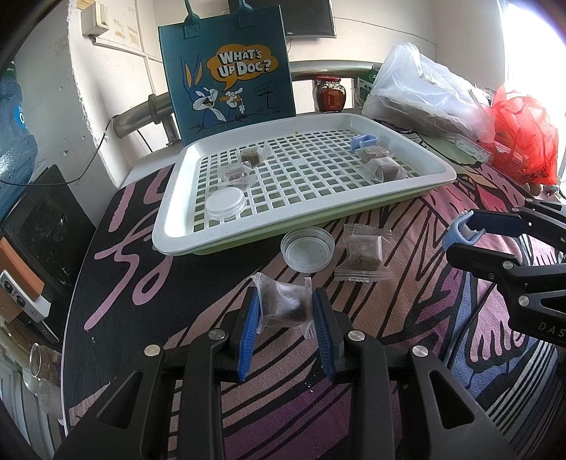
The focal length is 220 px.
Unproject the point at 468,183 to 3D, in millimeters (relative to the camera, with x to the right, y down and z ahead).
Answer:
(258, -75, 217)

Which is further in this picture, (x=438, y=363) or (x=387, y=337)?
(x=387, y=337)

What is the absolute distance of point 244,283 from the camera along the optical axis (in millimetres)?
159

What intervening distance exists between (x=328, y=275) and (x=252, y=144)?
262 millimetres

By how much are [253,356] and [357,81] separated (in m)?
0.67

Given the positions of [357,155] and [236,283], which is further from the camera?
[357,155]

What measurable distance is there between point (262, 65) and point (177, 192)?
340 millimetres

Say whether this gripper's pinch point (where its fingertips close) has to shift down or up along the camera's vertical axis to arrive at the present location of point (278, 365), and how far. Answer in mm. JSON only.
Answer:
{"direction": "down", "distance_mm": 41}

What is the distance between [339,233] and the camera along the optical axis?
18.4 centimetres

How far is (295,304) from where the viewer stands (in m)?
0.12

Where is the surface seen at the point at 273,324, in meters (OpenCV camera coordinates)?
(-0.006, 0.050, 0.118)

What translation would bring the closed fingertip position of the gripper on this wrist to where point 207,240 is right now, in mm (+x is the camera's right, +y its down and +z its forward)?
(-53, -32, 14)

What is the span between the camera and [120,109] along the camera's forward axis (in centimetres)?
38.1

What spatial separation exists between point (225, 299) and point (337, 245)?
3.82 inches

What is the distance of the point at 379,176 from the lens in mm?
205

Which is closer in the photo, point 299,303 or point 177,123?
point 299,303

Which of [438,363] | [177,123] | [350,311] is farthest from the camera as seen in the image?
[177,123]

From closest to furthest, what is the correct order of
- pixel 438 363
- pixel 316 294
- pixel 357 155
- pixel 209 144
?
1. pixel 438 363
2. pixel 316 294
3. pixel 357 155
4. pixel 209 144

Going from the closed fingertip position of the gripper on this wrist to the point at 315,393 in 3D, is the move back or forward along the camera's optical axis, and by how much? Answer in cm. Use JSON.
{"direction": "back", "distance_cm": 3.2}

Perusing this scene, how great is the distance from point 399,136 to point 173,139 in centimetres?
49.4

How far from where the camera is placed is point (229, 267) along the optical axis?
0.559 feet

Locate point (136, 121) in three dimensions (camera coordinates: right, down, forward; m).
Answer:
(-0.355, -0.277, 0.377)

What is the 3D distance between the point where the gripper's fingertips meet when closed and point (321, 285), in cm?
3.3

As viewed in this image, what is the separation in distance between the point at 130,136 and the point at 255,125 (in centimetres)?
41.0

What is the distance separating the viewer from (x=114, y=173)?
0.35m

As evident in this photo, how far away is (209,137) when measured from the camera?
0.32 meters

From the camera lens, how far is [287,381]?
106mm
